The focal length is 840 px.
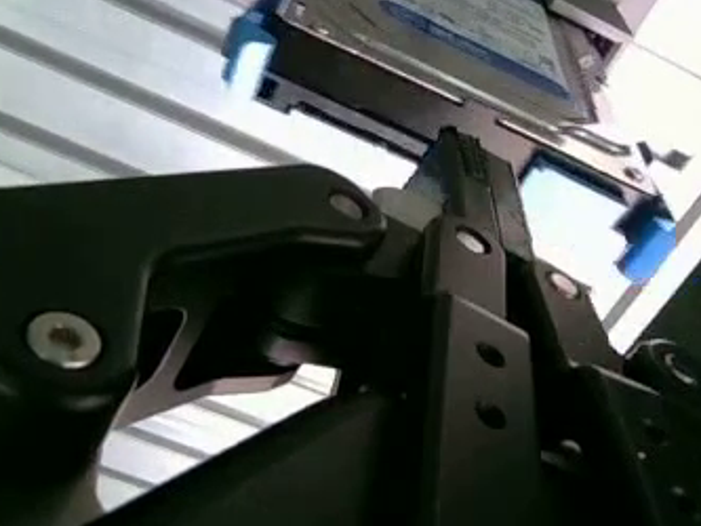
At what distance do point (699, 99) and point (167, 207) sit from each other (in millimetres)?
309

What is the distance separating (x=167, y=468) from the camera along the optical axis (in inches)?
19.77

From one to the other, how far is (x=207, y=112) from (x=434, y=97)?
199 mm

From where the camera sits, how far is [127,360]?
0.077m

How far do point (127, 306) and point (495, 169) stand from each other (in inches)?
3.51

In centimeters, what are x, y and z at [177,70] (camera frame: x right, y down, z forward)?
(-7.4, -8.3, 36.2)

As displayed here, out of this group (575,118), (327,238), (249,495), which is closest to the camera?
(249,495)

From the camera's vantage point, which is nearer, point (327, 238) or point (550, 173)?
point (327, 238)

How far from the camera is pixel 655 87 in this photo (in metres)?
0.346

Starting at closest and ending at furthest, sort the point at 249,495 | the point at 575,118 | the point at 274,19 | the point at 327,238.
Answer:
the point at 249,495, the point at 327,238, the point at 274,19, the point at 575,118

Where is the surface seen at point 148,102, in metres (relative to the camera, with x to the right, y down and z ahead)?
(-0.089, -0.071, 0.371)

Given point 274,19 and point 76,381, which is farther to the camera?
point 274,19

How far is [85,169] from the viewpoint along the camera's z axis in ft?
1.292

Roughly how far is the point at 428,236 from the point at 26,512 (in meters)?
0.065

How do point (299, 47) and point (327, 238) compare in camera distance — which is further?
point (299, 47)

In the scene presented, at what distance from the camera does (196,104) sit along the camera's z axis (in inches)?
14.56

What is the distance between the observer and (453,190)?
0.141 m

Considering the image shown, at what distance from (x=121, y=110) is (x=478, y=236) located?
0.287m

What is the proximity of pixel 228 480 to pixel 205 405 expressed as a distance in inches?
16.00

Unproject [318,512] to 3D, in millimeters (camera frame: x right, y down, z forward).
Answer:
(-3, 22, 74)

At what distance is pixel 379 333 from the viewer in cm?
11.4

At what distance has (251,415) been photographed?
1.546ft

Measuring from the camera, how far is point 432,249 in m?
0.114
